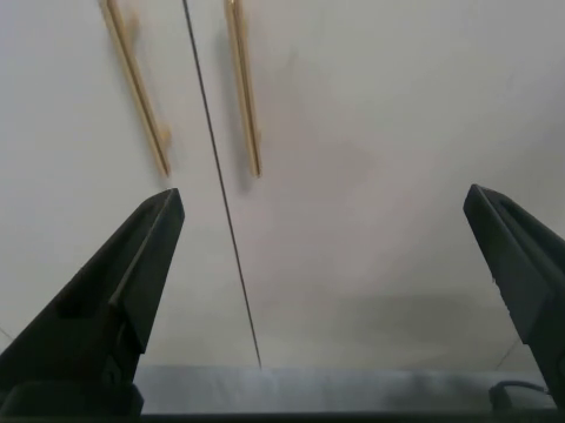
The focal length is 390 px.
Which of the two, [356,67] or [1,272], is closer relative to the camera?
[356,67]

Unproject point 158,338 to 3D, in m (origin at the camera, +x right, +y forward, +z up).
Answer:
(-0.201, 0.618, -0.205)

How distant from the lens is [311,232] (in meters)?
0.419

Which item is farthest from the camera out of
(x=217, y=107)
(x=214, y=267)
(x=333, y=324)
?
(x=333, y=324)

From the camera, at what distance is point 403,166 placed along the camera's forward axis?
0.348m

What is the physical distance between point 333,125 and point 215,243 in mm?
201

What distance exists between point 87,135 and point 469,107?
12.74 inches

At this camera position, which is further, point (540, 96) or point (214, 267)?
point (214, 267)

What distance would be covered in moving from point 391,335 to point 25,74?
54.4 centimetres

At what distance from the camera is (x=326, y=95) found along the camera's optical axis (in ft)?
0.994

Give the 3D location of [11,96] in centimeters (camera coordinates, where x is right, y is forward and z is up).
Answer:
(-22.1, 31.9, 9.4)

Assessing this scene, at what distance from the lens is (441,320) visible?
536 millimetres

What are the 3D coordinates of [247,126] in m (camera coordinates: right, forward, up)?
(-0.029, 0.313, 0.069)

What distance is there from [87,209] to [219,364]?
1.303 feet

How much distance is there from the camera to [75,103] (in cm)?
32.0

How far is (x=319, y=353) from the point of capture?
633 millimetres

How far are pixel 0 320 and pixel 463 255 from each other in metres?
0.667

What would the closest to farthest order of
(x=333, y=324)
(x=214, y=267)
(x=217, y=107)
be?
(x=217, y=107), (x=214, y=267), (x=333, y=324)

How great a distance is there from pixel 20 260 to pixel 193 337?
0.264 m

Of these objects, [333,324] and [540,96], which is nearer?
[540,96]

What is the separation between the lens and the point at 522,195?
36.5 cm

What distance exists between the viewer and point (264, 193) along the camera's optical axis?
381 millimetres

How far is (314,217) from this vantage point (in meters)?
0.402
